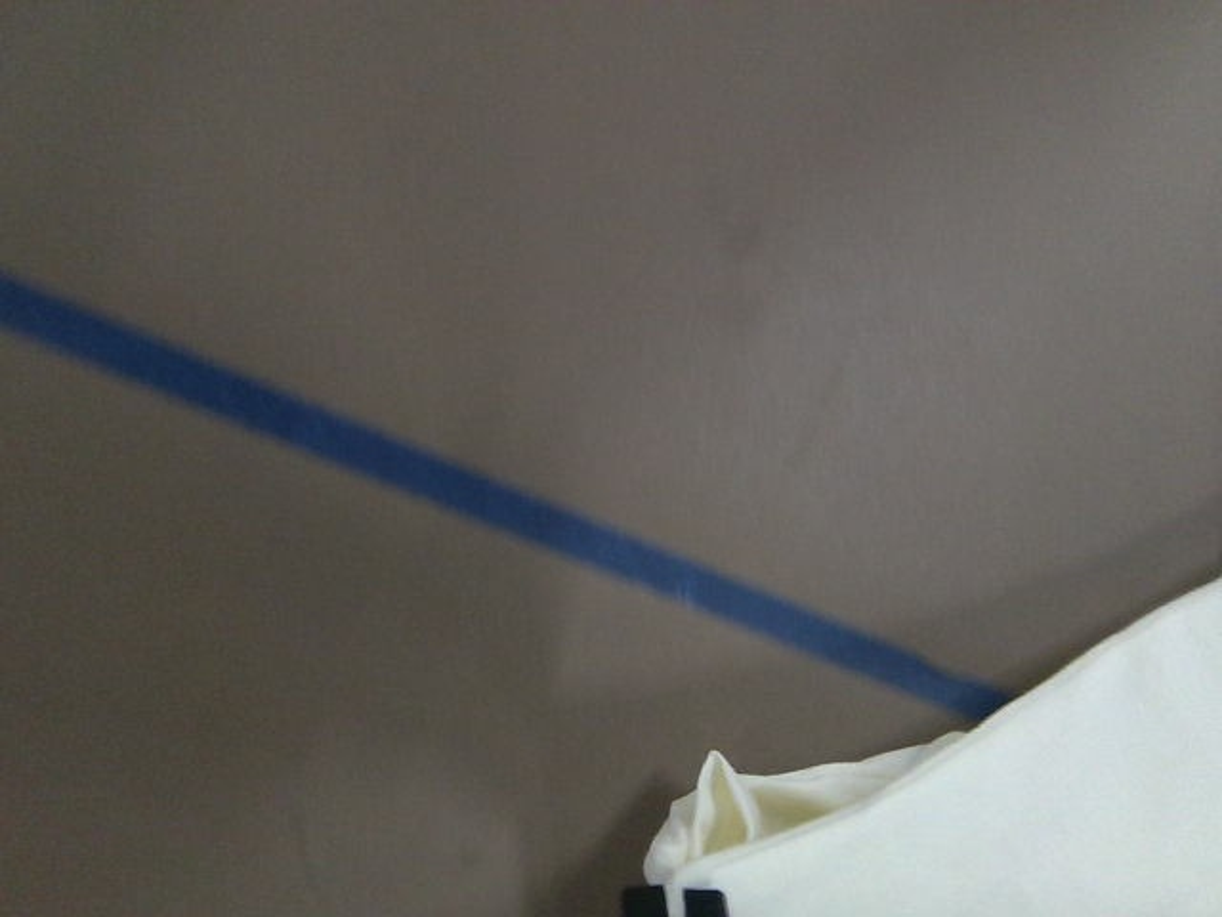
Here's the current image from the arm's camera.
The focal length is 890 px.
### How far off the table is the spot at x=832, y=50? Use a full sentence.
Relative to the table, the height of the spot at x=832, y=50 is 0.0 centimetres.

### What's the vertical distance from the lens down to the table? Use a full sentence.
The camera is 19.2 centimetres above the table.

